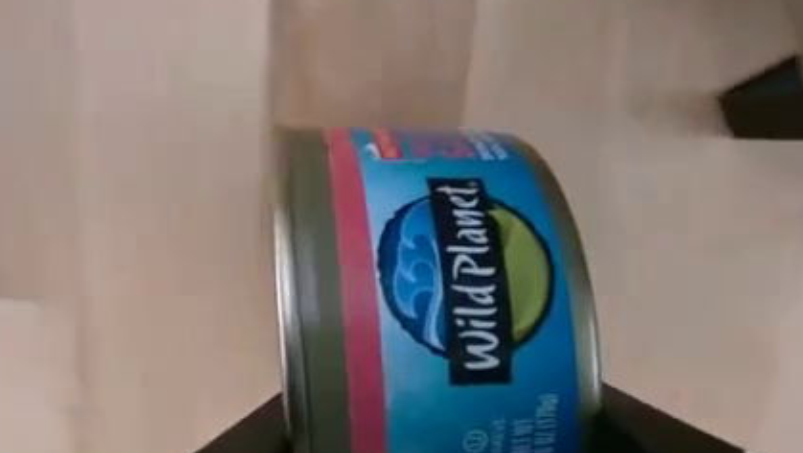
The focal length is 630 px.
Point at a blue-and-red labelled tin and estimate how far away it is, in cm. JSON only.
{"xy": [443, 388], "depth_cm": 8.0}
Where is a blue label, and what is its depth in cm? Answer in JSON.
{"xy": [472, 286], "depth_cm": 8.2}
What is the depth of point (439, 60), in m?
0.147
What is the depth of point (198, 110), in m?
0.149
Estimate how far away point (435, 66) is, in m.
0.147
